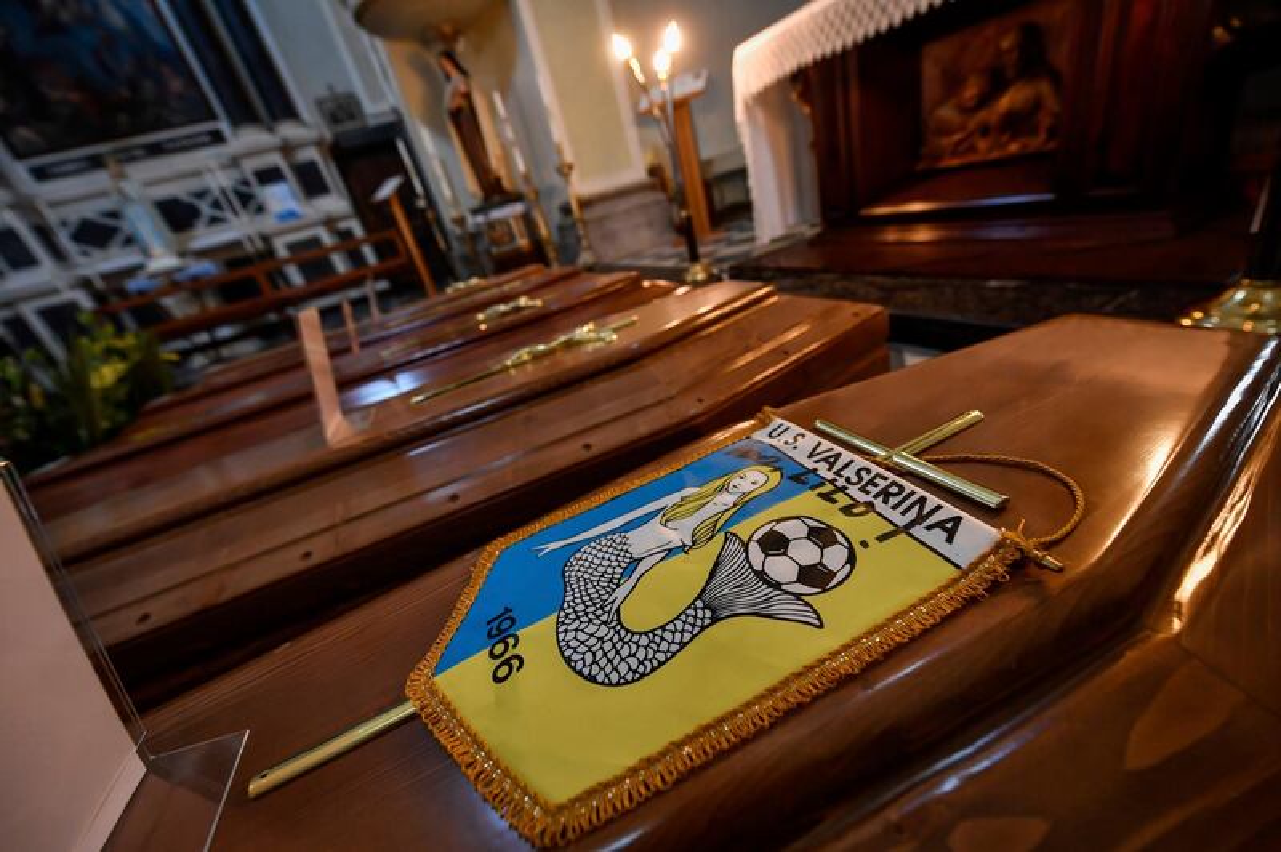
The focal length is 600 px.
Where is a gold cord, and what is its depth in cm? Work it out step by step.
Location: (1017, 534)
Edges: (948, 454), (1065, 537)
Size in pixels = sqrt((1065 - 948)^2 + (537 - 454)^2) = 143 px
True size ≈ 13.6 cm
Depth = focal length * true size / size in pixels = 600 * 13.6 / 143 = 57.1 cm
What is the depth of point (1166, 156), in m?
1.827
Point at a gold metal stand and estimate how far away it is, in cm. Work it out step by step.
Location: (575, 208)
Edges: (558, 143), (590, 265)
Size in pixels = sqrt((590 - 558)^2 + (265 - 143)^2) = 126 px
True size ≈ 82.3 cm
Depth = focal length * true size / size in pixels = 600 * 82.3 / 126 = 391.9 cm
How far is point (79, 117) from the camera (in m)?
5.690
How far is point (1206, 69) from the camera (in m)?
1.709
